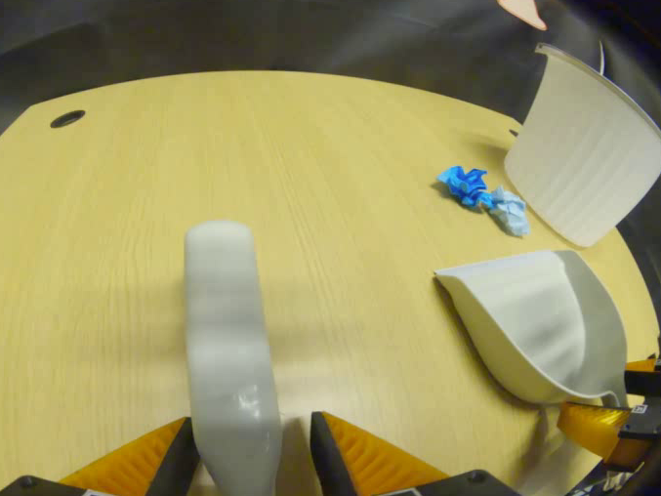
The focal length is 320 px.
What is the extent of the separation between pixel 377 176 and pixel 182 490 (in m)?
0.319

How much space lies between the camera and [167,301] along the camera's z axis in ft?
0.583

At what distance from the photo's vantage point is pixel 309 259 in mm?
226

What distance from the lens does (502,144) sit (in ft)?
1.597

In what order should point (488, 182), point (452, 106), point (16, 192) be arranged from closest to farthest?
point (16, 192) → point (488, 182) → point (452, 106)

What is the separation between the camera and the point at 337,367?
180 mm

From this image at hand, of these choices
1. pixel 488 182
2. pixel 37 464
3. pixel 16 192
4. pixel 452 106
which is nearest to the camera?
pixel 37 464

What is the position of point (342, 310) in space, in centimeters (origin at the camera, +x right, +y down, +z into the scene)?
(0.9, 4.7, 20.6)

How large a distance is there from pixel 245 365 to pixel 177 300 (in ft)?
0.325

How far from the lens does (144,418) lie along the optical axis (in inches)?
5.00

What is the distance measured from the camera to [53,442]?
3.66 inches

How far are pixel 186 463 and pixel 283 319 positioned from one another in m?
0.117

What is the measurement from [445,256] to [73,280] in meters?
0.300

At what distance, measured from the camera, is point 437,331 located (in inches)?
8.42

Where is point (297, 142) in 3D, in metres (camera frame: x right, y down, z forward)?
(-0.030, -0.131, 0.321)

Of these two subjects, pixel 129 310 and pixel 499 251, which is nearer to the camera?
pixel 129 310

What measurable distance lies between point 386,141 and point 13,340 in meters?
0.436

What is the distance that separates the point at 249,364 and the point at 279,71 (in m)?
0.541

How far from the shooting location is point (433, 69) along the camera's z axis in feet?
1.705

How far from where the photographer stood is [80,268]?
0.173m

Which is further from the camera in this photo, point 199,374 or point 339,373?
point 339,373

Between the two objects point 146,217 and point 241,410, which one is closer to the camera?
point 241,410

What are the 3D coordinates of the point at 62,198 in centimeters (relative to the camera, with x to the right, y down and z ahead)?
(-23.9, -6.1, 20.7)
